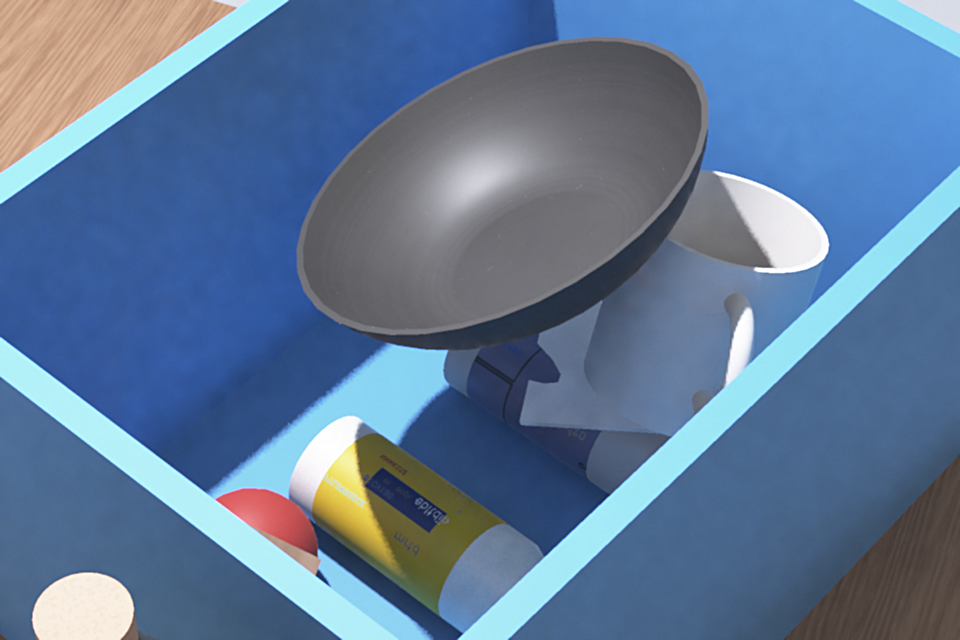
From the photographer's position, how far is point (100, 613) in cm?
71.5

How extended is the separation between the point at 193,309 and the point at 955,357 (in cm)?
34.7

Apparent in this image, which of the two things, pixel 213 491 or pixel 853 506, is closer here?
pixel 853 506

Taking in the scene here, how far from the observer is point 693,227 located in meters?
1.071

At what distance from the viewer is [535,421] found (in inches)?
43.56

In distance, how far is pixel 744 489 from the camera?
0.930m

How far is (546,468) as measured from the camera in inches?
44.90

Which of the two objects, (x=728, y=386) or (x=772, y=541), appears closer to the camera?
(x=728, y=386)

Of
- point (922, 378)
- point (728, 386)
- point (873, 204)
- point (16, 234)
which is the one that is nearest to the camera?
point (728, 386)

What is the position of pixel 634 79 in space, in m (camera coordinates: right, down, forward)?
(0.067, -0.104, 1.029)

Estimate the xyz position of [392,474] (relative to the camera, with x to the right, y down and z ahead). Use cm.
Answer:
(-3.9, 7.0, 107.3)

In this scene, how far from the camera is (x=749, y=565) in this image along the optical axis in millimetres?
985

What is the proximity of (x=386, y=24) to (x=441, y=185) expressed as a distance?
93mm

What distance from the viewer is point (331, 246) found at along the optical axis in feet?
3.368

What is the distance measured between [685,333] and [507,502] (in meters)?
0.163

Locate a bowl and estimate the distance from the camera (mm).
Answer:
(508, 195), 1054 mm

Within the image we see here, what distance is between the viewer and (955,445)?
1.137 m

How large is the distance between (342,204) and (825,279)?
0.260 meters
